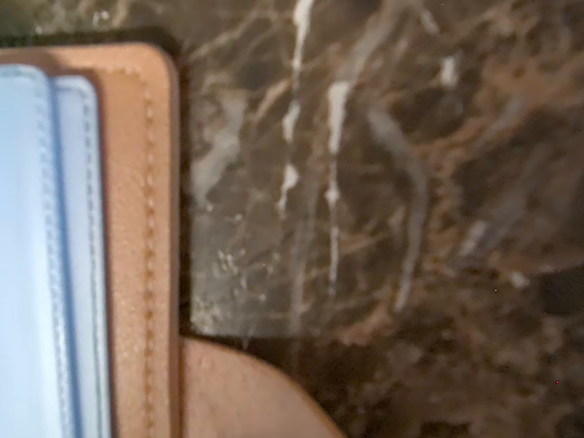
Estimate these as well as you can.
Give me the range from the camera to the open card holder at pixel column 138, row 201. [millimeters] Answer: about 77 mm
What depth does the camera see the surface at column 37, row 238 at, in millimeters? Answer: about 74 mm
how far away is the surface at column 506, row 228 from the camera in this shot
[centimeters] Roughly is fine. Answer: about 8 cm
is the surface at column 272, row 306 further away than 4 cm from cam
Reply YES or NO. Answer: YES
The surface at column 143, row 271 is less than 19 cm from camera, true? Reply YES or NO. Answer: YES
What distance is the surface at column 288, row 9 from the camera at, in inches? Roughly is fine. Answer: about 3 in
